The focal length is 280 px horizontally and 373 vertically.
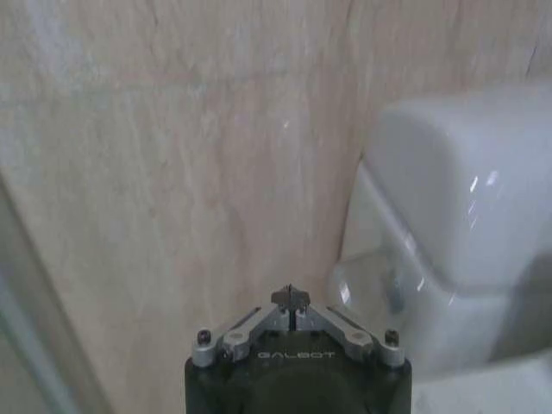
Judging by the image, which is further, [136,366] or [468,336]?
[136,366]

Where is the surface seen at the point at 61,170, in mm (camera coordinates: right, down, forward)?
(-231, -32, 296)

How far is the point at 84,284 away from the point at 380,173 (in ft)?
1.20

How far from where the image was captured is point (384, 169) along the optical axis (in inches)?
9.69

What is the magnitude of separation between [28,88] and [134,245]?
153 mm

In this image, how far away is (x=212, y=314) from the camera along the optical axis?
400 mm

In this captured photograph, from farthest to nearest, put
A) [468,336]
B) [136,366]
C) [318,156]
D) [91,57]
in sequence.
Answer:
[136,366]
[318,156]
[91,57]
[468,336]

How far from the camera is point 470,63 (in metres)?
0.30

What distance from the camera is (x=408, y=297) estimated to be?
7.81 inches

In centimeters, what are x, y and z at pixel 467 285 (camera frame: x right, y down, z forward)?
(11.0, 3.3, 16.4)

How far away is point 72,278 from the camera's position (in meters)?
0.35

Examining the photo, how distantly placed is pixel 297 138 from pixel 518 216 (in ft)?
0.67

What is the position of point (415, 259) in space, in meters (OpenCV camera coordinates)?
(0.094, 0.025, 0.193)

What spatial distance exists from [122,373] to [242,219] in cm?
27.5

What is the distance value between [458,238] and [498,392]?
0.200 feet

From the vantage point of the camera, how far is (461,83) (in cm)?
31.2

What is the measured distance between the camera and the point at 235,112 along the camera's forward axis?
294mm

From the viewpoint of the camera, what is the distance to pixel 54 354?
1.156 ft

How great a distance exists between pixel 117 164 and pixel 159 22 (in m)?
0.12

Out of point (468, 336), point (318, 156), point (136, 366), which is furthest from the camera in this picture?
point (136, 366)

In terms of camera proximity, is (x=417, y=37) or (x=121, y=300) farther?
(x=121, y=300)

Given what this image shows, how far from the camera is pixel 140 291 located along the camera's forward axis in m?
0.37
